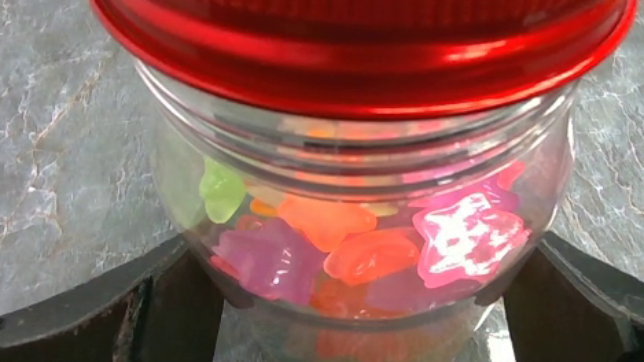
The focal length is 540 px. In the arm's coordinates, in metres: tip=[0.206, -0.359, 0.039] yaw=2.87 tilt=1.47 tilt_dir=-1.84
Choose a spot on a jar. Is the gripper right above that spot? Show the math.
Jar: at (361, 15)
Going straight down, the gripper lands at: (366, 222)
Offset right in the picture ≈ 0.004 m
Offset up in the picture ≈ -0.032 m, after correcting for the viewing angle (in raw pixels, the point is above the landing spot)
Picture right, in the arm's axes = (cos(yaw), sin(yaw)) = (cos(2.87), sin(2.87)) = (-0.963, 0.268)
Picture up, in the arm's axes = (-sin(yaw), cos(yaw)) = (-0.268, -0.963)
Move = offset right × picture right + offset up × picture up = 0.004 × (-0.963, 0.268) + (-0.032) × (-0.268, -0.963) = (0.005, 0.032) m
Goal = tip + move = (0.206, -0.359) + (0.005, 0.032) = (0.211, -0.327) m
Distance to move = √(0.005² + 0.032²) = 0.032 m
Lined up (within 0.02 m)? 0.032 ≥ 0.02, so no
